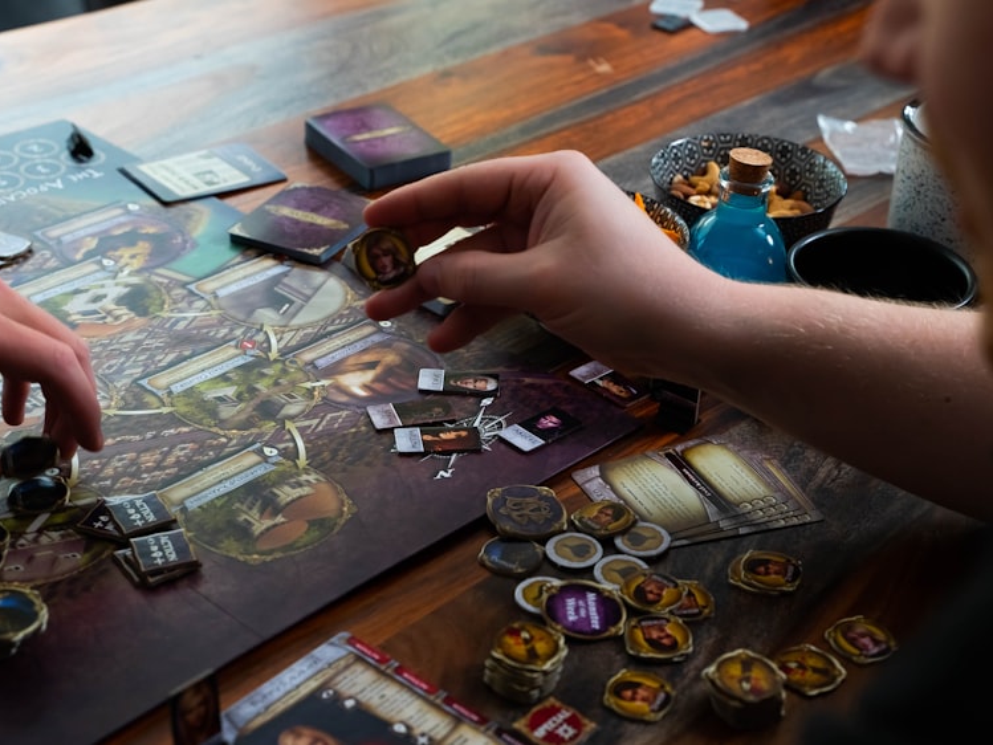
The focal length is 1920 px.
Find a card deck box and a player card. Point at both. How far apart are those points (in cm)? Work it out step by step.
Card deck box: pixel (377, 145), depth ~ 115.6 cm
Player card: pixel (203, 172), depth ~ 113.3 cm
Difference across the image ~ 10.2 cm
Depth difference = 115.6 - 113.3 = 2.3 cm
Straight-line distance = sqrt(difference across the image**2 + depth difference**2) = sqrt(10.2**2 + 2.3**2) = 10.5 cm
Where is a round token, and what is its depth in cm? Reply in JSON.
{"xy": [525, 512], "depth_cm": 88.4}
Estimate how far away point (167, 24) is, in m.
1.34
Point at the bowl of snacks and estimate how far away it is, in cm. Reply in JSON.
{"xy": [789, 169], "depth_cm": 111.4}
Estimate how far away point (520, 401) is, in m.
0.95
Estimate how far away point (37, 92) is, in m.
1.22
